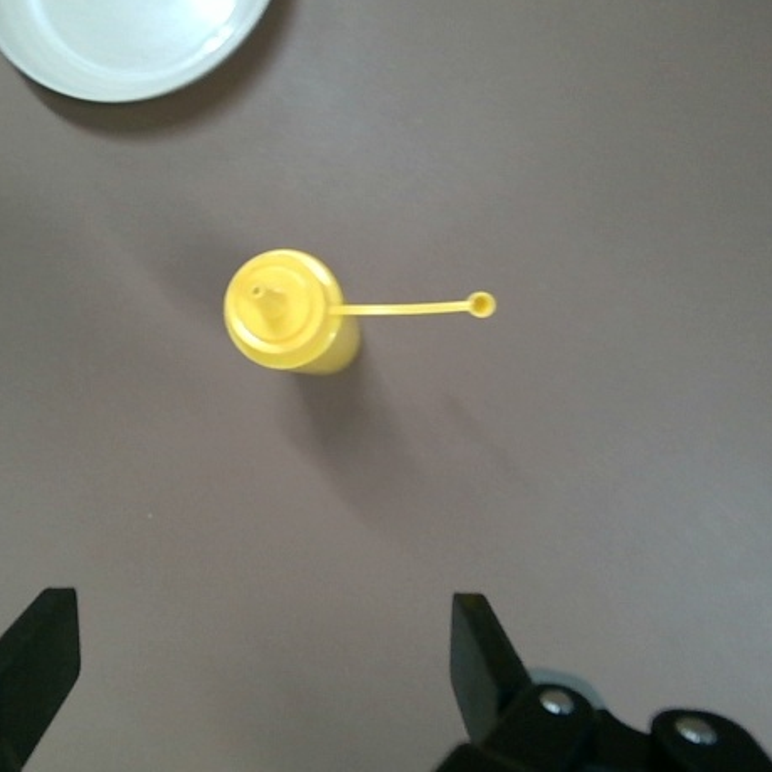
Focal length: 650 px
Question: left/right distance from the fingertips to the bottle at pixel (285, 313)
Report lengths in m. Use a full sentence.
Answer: Lining my fingers up with the bottle at pixel (285, 313) takes a sideways move of 0.001 metres right.

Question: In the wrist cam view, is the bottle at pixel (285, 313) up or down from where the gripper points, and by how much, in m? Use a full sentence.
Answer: In the gripper's frame, the bottle at pixel (285, 313) sits relative to its pointing line, up or down, at 0.071 metres up.

